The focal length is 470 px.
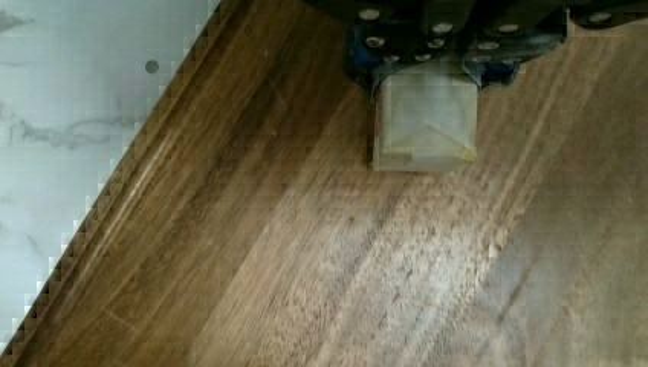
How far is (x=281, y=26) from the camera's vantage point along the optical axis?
205 millimetres

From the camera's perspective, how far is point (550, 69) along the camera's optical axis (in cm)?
20.0

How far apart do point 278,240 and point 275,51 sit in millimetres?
81

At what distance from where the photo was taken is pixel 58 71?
0.216 meters

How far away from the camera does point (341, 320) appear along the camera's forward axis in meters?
0.193

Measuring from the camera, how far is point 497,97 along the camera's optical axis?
0.200 m

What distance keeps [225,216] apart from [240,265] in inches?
0.84

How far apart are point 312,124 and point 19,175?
134 mm

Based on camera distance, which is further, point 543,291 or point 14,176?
point 14,176

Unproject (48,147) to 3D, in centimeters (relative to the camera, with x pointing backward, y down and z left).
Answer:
(-21.3, -1.4, 12.8)

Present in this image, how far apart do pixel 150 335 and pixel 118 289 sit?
0.076 feet

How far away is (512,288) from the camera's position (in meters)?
0.192

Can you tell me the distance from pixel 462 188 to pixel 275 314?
93 millimetres

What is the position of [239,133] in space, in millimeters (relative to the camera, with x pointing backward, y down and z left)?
(-201, -19, 39)

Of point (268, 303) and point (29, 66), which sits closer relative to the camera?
point (268, 303)

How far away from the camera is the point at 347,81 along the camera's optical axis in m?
0.202

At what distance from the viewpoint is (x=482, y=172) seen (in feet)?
0.647

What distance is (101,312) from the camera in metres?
0.195

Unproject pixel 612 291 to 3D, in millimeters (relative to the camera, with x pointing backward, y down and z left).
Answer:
(-191, 46, -114)

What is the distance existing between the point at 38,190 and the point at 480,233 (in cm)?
19.4

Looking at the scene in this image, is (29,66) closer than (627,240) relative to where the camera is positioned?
No
